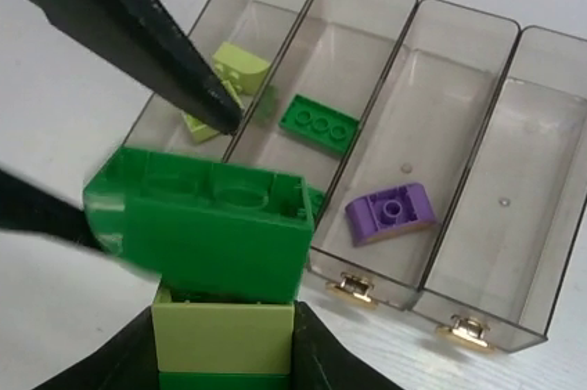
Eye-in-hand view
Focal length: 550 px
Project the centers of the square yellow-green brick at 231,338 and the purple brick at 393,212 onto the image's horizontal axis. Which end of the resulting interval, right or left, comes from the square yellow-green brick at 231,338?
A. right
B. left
B
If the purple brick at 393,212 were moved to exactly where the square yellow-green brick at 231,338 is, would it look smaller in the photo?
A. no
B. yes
A
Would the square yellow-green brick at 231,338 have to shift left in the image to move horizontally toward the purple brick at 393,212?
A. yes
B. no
B
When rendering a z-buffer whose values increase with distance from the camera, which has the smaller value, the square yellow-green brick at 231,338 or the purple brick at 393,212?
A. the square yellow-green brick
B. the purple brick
A
